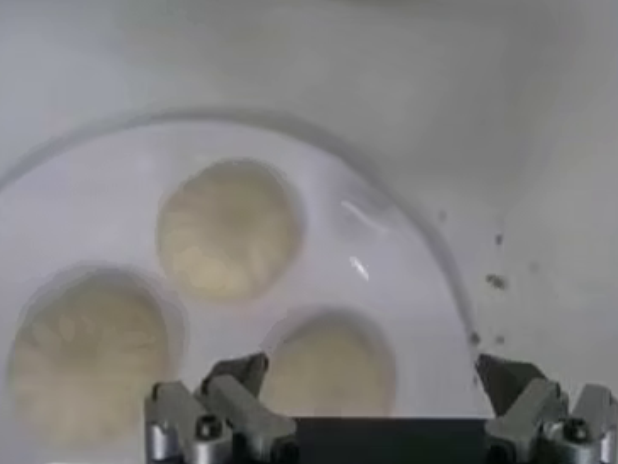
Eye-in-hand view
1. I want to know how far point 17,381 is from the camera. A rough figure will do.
Maybe 31 centimetres.
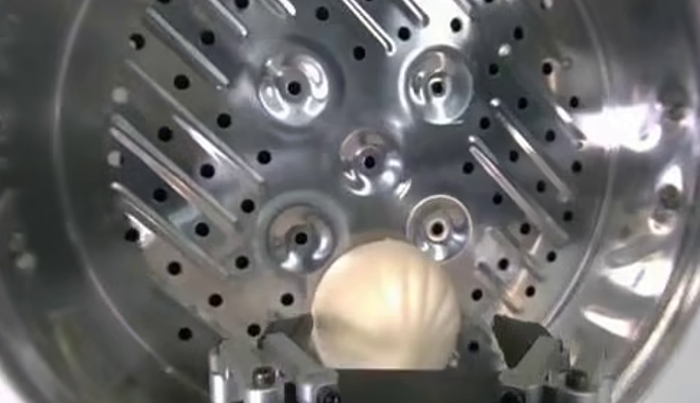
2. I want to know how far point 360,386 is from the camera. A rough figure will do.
Maybe 16 centimetres.
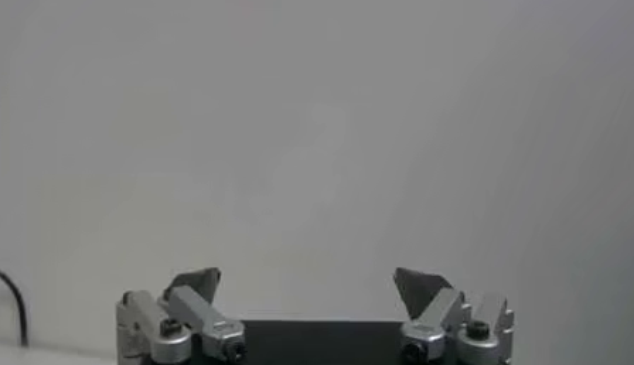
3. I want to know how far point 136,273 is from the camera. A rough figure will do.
Maybe 54 centimetres.
